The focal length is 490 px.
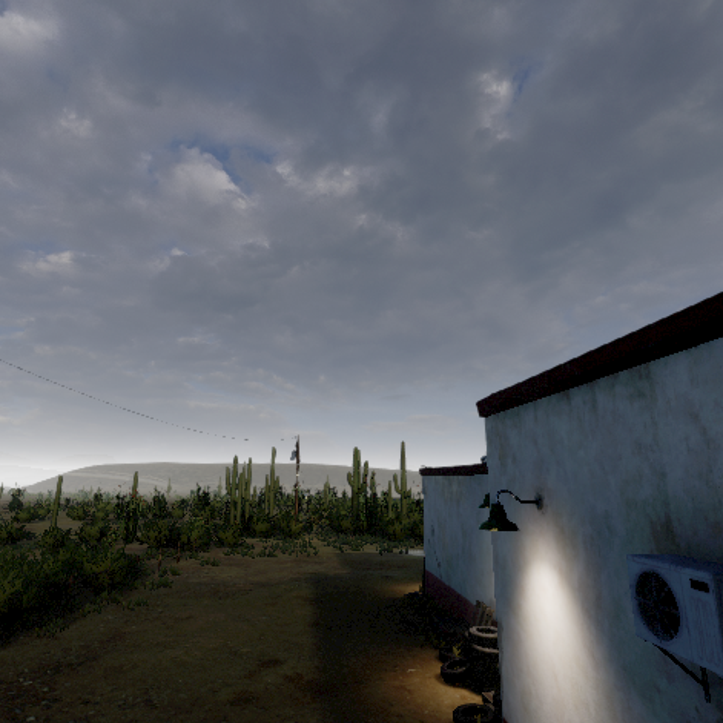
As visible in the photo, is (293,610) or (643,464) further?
(293,610)

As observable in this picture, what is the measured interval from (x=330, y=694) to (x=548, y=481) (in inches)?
254

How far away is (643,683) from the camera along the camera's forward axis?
4.14 metres

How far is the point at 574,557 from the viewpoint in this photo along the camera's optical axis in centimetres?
518

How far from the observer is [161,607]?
15.8 metres

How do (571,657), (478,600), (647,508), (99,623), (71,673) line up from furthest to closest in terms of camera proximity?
(99,623)
(478,600)
(71,673)
(571,657)
(647,508)

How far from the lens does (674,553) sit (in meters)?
3.84

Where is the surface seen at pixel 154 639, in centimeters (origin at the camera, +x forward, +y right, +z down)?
(1215, -523, 696)

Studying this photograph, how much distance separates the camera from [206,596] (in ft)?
56.9

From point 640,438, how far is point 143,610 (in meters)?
16.2

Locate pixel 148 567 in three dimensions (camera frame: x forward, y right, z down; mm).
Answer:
(21528, -9567, 9170)

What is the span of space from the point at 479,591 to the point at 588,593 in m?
8.16

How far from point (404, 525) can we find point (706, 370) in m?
38.0

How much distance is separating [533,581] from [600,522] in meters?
1.73

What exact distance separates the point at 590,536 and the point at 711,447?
1.79 meters

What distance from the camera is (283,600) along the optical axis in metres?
16.0

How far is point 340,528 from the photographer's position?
43182mm

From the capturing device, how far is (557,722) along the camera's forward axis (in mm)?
5429

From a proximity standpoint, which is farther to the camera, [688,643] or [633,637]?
[633,637]

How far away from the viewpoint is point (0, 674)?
1005cm

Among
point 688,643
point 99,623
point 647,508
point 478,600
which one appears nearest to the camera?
point 688,643

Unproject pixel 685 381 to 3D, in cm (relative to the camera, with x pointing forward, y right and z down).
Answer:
(376, 237, 15)

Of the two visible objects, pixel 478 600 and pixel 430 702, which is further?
pixel 478 600
